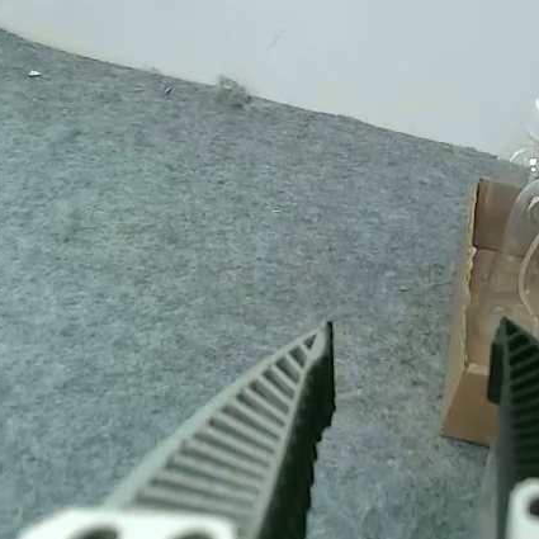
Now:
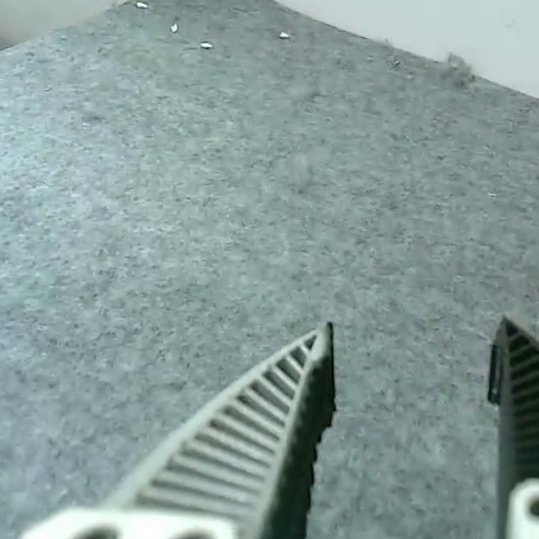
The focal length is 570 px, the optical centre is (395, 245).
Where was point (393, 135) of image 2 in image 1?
[169, 165]
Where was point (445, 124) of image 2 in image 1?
[224, 148]
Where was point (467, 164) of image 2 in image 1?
[249, 184]
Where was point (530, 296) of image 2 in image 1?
[321, 303]
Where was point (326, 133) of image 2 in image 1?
[92, 173]
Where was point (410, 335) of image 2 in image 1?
[201, 367]
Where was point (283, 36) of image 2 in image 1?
[33, 74]
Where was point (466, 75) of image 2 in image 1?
[241, 96]
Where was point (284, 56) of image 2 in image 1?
[36, 96]
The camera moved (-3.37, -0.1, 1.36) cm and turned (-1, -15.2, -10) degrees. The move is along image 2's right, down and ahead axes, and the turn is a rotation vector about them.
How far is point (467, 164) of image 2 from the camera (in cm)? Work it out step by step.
Match in image 1: (249, 184)
Lens distortion: small
Corrected for the turn = (249, 184) rotated by (1, 15.2, 10) degrees = (416, 165)
Shift in x = 416 - 467 = -51 px
Pixels from centre = 416 - 395 = 21 px
Depth = (focal length * move right - pixels from centre * move ahead) / shift = (570 * (-3.37) - 21 * 1.36) / (-51) = (-1920.9 - 28.56) / (-51) = -1949.46 / (-51) = 38.2 cm
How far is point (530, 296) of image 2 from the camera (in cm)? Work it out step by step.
Match in image 1: (321, 303)
Lens distortion: small
Corrected for the turn = (321, 303) rotated by (1, 15.2, 10) degrees = (464, 292)
Shift in x = 464 - 530 = -66 px
Pixels from centre = 464 - 395 = 69 px
Depth = (focal length * move right - pixels from centre * move ahead) / shift = (570 * (-3.37) - 69 * 1.36) / (-66) = (-1920.9 - 93.84) / (-66) = -2014.74 / (-66) = 30.5 cm
